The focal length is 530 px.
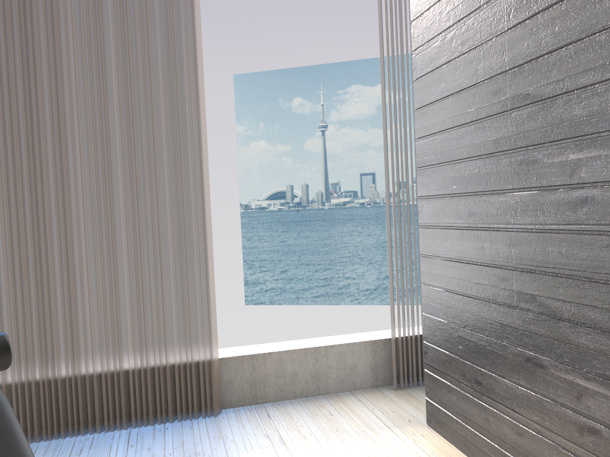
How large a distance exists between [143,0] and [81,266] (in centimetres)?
126

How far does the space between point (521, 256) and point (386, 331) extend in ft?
4.86

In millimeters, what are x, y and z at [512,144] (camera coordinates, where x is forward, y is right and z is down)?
(1676, 658, -267)

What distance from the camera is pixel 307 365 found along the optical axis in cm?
276

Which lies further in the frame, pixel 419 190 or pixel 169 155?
pixel 169 155

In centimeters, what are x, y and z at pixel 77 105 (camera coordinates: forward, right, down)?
(237, -102, -55)

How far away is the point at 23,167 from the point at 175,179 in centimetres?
65

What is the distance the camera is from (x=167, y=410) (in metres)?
2.52

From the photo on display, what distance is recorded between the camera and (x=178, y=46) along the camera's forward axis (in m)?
2.49

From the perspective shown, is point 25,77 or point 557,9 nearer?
point 557,9

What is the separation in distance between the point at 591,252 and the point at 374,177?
3040 cm

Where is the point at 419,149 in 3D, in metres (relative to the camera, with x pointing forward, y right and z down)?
(2.28, 0.49, -0.34)

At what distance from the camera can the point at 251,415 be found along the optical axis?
2551 mm

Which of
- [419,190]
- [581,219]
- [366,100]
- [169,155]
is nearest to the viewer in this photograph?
[581,219]

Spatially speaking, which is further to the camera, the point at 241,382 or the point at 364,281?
the point at 364,281

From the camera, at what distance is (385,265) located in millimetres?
31512

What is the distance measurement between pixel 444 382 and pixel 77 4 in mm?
2304

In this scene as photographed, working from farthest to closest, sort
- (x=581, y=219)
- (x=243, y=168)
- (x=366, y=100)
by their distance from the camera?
(x=243, y=168), (x=366, y=100), (x=581, y=219)

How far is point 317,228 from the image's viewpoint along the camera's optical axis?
3249 centimetres

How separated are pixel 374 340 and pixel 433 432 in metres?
0.68

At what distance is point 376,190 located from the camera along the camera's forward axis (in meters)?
31.5

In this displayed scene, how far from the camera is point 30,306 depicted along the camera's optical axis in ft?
7.67

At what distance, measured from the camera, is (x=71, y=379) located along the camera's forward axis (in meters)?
2.39
